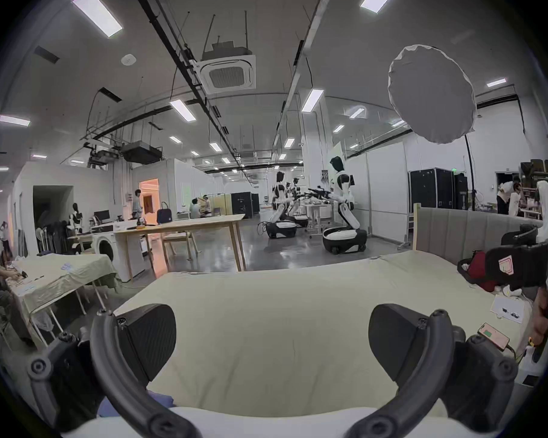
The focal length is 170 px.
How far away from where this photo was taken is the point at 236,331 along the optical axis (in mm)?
527

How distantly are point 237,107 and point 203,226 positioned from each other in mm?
6306

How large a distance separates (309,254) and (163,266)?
8.138 feet

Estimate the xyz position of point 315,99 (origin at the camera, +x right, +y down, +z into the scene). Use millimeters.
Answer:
(1045, -3032, 3567)

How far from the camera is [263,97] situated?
542.3 cm

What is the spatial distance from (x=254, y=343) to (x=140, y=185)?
826.3 centimetres

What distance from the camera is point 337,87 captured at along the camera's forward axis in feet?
15.50

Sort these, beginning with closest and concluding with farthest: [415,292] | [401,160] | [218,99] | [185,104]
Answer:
[415,292] → [401,160] → [185,104] → [218,99]

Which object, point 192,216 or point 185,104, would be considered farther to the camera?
point 192,216

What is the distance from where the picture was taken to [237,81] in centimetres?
251.2

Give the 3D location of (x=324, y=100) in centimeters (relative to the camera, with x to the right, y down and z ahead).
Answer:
(196.0, -466.8, 548.8)

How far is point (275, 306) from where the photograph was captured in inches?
26.87

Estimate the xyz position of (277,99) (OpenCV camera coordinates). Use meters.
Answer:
(0.150, -4.616, 5.579)

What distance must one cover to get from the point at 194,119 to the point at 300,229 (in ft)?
14.13

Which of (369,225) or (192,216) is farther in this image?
(192,216)

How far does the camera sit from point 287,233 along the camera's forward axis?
3.90 m

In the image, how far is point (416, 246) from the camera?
3.536 feet

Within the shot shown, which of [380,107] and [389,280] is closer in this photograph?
[389,280]

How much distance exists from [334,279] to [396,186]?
8.303 feet

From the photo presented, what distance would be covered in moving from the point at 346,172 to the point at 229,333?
260.3cm

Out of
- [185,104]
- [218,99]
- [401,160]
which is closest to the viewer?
[401,160]

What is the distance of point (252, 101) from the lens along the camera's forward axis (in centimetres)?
561.6

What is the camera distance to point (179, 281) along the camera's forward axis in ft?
3.13
